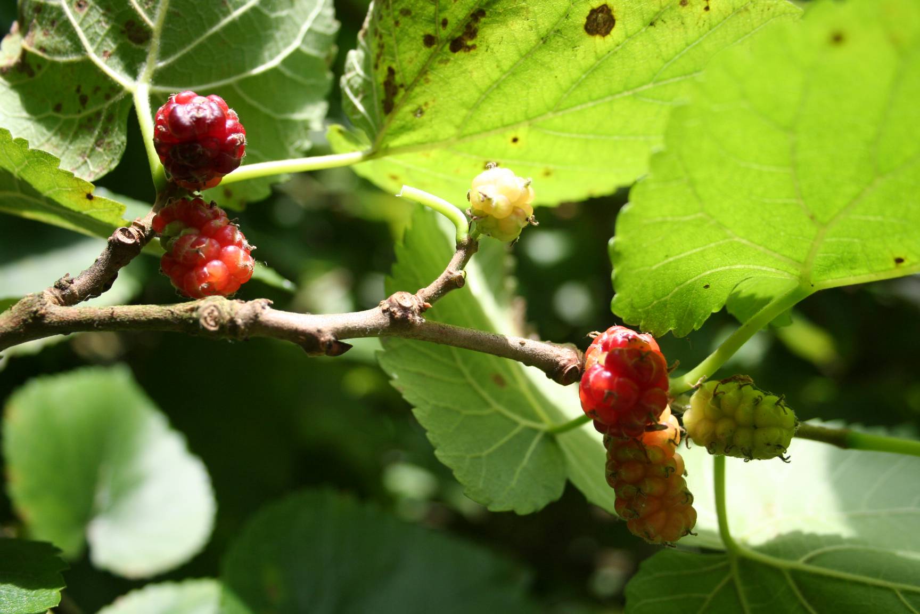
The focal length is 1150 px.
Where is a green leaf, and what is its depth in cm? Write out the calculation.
Pixel: (487, 388)
Edge pixels: (408, 231), (548, 502)
Size in the image = √((548 - 408)² + (502 - 231)²) = 305 px
Physical size ≈ 4.7 cm
Depth = focal length × physical size / size in the image = 1150 × 4.7 / 305 = 17.7 cm
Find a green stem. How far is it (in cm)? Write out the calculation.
Pixel: (294, 166)
Edge pixels: (224, 177), (368, 155)
Size in the image = √((368 - 224)² + (177 - 155)²) = 146 px
Physical size ≈ 2.1 cm
Depth = focal length × physical size / size in the image = 1150 × 2.1 / 146 = 16.5 cm
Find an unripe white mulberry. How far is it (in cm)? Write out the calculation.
Pixel: (740, 420)
Edge pixels: (688, 409), (794, 433)
Size in the image = √((794 - 688)² + (433 - 409)²) = 109 px
Physical size ≈ 1.4 cm
Depth = focal length × physical size / size in the image = 1150 × 1.4 / 109 = 14.8 cm
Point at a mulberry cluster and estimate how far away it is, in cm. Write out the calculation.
Pixel: (638, 433)
Edge pixels: (612, 328), (665, 541)
Size in the image = √((665 - 612)² + (541 - 328)²) = 219 px
Physical size ≈ 2.9 cm
Depth = focal length × physical size / size in the image = 1150 × 2.9 / 219 = 15.2 cm
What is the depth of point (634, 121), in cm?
17.0
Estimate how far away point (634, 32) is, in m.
0.159
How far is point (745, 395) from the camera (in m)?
0.148
